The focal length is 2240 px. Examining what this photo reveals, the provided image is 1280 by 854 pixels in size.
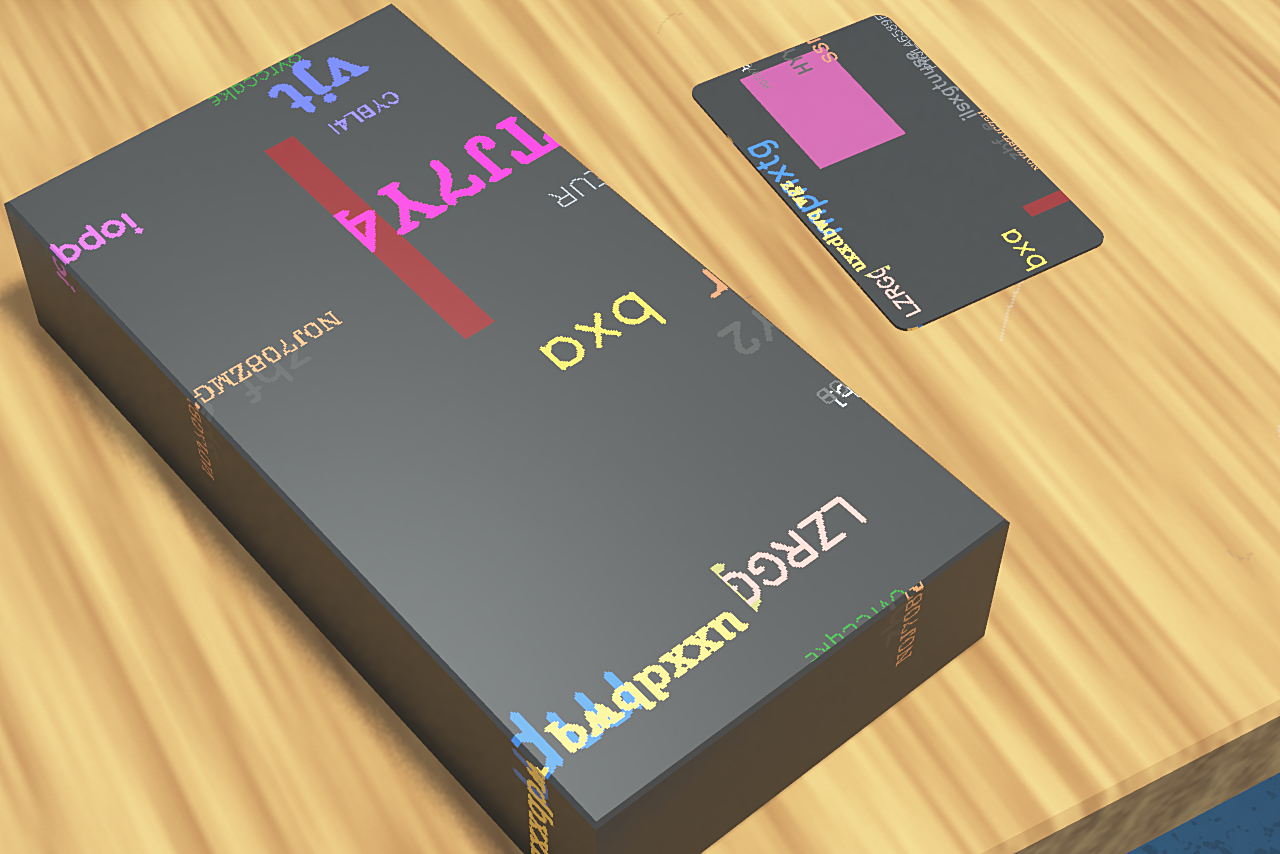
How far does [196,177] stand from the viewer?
0.44m

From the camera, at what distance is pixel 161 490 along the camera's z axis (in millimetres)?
435

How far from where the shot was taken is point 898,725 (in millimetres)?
403

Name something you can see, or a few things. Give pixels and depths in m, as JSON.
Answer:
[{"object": "box", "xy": [509, 443], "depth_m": 0.397}]

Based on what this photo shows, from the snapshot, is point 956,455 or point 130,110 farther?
point 130,110

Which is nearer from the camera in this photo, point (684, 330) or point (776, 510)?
point (776, 510)

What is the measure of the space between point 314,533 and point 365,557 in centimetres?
1.1

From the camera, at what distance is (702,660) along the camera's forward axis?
368 millimetres

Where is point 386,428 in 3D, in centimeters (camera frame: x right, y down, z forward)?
(-4.5, 0.0, 39.9)

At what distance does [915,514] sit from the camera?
38.7cm

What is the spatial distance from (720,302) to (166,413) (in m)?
0.11

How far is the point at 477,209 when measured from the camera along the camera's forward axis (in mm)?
434

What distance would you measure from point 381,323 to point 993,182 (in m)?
0.15

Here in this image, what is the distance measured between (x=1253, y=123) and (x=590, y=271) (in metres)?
0.17

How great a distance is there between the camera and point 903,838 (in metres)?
0.39

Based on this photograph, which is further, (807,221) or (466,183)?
(807,221)

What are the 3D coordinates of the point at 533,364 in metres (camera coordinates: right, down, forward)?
(-0.019, -0.011, 0.409)

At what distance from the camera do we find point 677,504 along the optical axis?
0.39m
